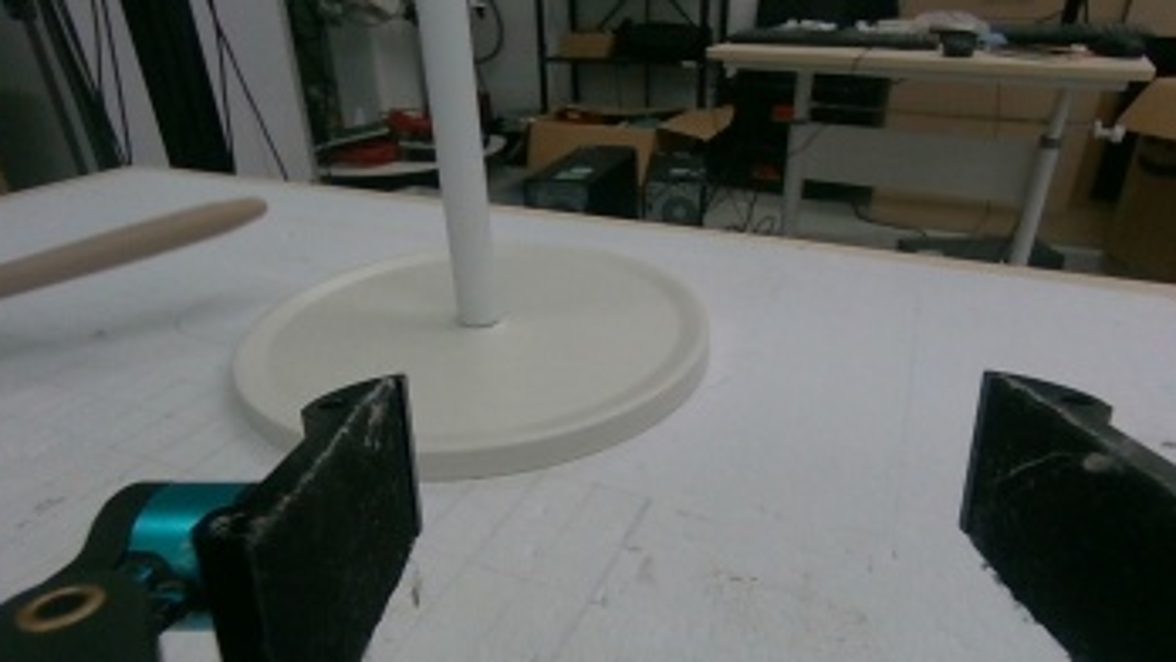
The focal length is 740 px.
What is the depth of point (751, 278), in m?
0.410
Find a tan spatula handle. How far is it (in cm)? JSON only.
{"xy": [150, 238], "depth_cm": 33.3}
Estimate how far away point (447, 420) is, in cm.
26.3
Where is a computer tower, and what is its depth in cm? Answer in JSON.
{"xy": [677, 177], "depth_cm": 184.4}
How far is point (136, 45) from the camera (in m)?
1.266
